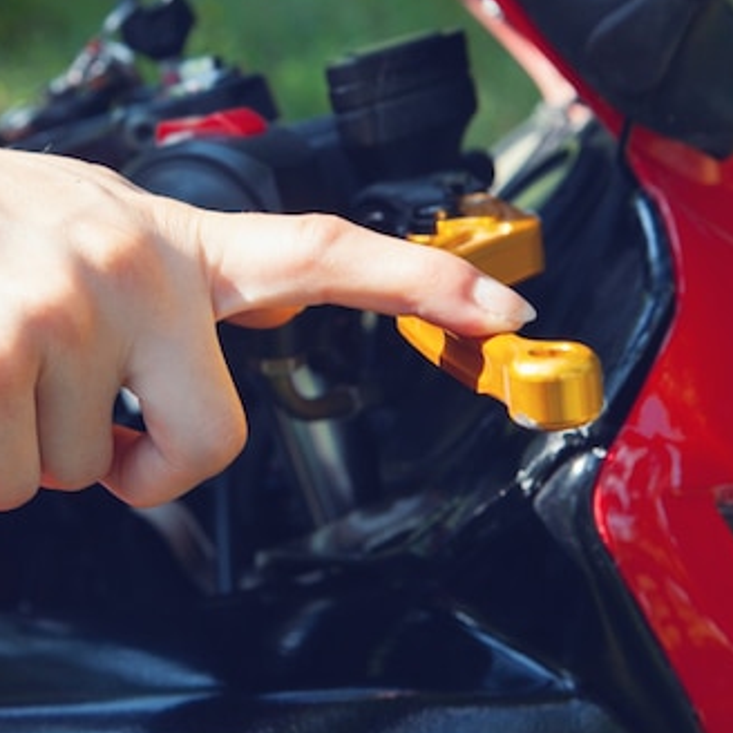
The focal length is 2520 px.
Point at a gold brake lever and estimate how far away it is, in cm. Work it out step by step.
Pixel: (508, 356)
Endpoints: (461, 202), (555, 430)
Apparent size = √((555 - 461)² + (430 - 202)²) = 247 px
Physical size ≈ 5.3 cm
Distance = focal length · physical size / apparent size = 2520 · 5.3 / 247 = 54.1 cm
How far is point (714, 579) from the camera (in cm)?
59.1
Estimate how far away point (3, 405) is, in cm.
52.8
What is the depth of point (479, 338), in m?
0.551
